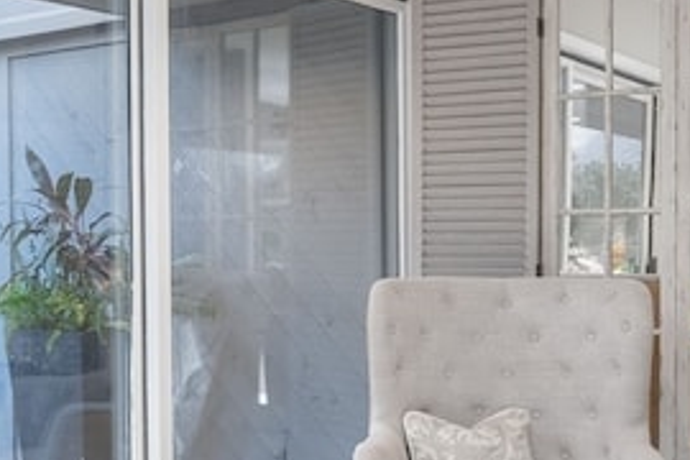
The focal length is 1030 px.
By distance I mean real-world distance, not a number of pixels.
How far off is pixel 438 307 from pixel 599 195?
0.71 m

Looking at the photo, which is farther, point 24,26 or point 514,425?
point 514,425

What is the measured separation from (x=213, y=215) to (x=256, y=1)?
67 centimetres

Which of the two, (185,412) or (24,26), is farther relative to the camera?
(185,412)

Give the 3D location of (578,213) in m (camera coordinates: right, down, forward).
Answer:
(0.75, -0.05, 3.35)

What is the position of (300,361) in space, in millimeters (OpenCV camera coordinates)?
(-146, 425, 3300)

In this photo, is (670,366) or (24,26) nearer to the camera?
(24,26)

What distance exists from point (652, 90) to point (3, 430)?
84.0 inches

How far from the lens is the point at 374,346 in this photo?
2956 millimetres

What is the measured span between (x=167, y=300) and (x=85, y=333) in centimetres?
24

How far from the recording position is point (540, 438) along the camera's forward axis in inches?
115

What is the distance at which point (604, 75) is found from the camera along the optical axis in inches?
130

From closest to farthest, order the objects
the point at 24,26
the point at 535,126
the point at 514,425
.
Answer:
the point at 24,26 < the point at 514,425 < the point at 535,126

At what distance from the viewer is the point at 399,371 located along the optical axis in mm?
2959

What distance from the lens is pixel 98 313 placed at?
2.58 meters

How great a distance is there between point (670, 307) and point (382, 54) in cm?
130

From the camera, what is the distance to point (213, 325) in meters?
2.97

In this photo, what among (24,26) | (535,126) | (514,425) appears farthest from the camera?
(535,126)

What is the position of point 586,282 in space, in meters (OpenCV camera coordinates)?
(0.69, 0.15, 2.94)

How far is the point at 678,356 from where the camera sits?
3.15 metres

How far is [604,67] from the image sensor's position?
10.8ft

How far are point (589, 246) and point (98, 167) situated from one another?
1619mm

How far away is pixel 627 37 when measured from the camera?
10.7ft
